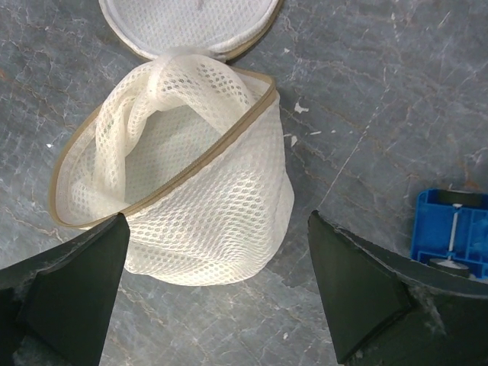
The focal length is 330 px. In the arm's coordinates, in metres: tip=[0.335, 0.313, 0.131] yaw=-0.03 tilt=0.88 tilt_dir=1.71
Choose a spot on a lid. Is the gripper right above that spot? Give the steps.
Lid: pixel (221, 26)
Spot straight below the gripper: (232, 211)
Gap right in the image: about -0.021 m
Gap up in the image: about 0.138 m
Image right, in the arm's axes = (cos(yaw), sin(yaw)) = (cos(-0.03), sin(-0.03)) = (1.000, -0.030)
Image up, in the arm's axes = (-sin(yaw), cos(yaw)) = (0.030, 1.000)
Move = gap right * image right + gap up * image up = -0.021 * (1.000, -0.030) + 0.138 * (0.030, 1.000) = (-0.017, 0.139) m
Target = tip + move = (0.335, 0.313) + (-0.017, 0.139) = (0.318, 0.452) m
Length of the move = sqrt((-0.017)^2 + 0.139^2) = 0.140 m
Lined up (within 0.02 m)? 0.140 >= 0.02, so no
